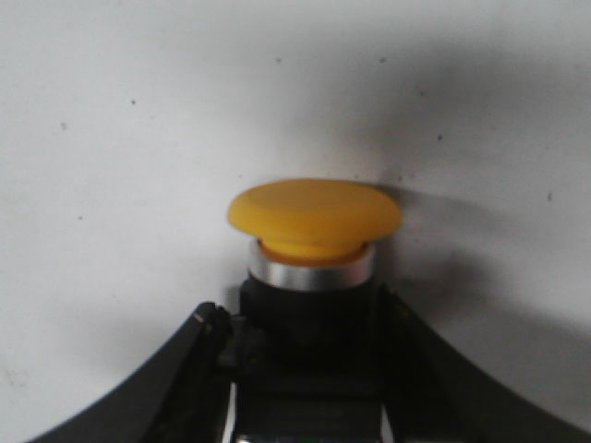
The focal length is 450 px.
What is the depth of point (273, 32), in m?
0.116
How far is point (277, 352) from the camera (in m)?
0.101
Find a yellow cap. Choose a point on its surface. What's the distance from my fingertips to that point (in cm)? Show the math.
Where the fingertips would meet: at (304, 335), depth ≈ 11.7 cm
Yellow cap: at (307, 221), depth ≈ 9.7 cm
Forward = object depth - fingertip depth = 9.7 - 11.7 = -2.0 cm
Right of the fingertips ≈ 0.0 cm
Down from the fingertips ≈ -3.0 cm
Straight-line distance = sqrt(forward^2 + right^2 + down^2) = sqrt((-2.0)^2 + 0.0^2 + (-3.0)^2) = 3.6 cm
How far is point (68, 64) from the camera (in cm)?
12.7
